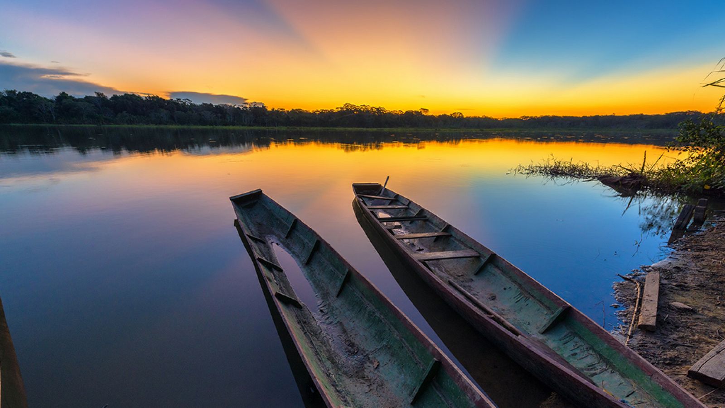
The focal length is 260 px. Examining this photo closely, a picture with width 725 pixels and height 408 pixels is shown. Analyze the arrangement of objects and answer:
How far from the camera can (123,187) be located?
11.0 meters

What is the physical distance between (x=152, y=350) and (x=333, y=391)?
9.05ft

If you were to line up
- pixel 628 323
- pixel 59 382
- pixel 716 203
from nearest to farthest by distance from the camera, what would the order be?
pixel 59 382 → pixel 628 323 → pixel 716 203

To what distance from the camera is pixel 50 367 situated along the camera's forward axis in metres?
3.27

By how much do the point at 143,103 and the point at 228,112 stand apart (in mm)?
19844

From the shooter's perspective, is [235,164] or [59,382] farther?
[235,164]

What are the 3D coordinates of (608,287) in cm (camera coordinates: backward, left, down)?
(-506, -476, 162)

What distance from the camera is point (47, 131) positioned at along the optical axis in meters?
38.6

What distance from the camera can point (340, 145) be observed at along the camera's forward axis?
3152 centimetres

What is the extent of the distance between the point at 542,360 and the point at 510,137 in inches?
2415

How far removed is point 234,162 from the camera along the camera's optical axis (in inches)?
727

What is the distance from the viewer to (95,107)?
197 ft

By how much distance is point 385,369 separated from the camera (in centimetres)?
305

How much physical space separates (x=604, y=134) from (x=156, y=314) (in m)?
89.1

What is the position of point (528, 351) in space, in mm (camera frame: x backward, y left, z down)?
(-2891, -1830, 1629)

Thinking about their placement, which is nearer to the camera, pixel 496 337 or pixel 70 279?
pixel 496 337

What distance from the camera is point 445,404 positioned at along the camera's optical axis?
95.4 inches

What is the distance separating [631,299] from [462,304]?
136 inches

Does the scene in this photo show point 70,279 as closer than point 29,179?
Yes

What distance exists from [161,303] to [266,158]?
17.5 metres

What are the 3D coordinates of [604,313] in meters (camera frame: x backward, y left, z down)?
(-4.38, -4.05, 1.82)

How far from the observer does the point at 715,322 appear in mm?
3789

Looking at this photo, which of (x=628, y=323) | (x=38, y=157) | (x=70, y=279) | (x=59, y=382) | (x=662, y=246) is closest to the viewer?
(x=59, y=382)
